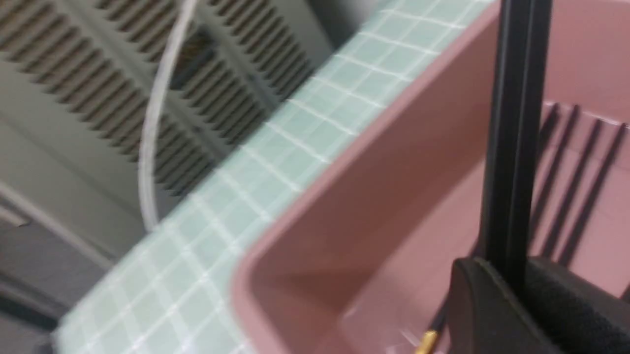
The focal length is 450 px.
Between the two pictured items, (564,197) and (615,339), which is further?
(564,197)

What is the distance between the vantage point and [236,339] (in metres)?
0.343

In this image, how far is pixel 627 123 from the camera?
0.286 meters

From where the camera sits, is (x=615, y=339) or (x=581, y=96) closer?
(x=615, y=339)

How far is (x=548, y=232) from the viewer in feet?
0.907

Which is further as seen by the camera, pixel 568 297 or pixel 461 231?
pixel 461 231

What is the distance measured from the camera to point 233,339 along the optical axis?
1.129ft

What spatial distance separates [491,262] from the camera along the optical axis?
113mm

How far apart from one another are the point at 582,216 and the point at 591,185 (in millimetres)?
23

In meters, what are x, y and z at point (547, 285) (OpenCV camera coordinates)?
(0.054, 0.025, 0.105)

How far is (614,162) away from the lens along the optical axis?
28.2 centimetres

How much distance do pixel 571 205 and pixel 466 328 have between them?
243 millimetres

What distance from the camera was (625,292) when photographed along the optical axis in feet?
0.786

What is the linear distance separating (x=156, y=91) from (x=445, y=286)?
0.373 meters

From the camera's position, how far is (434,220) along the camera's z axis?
32.2 centimetres

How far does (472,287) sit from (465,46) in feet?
0.694

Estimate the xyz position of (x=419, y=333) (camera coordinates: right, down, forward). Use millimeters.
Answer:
(65, 95, 280)
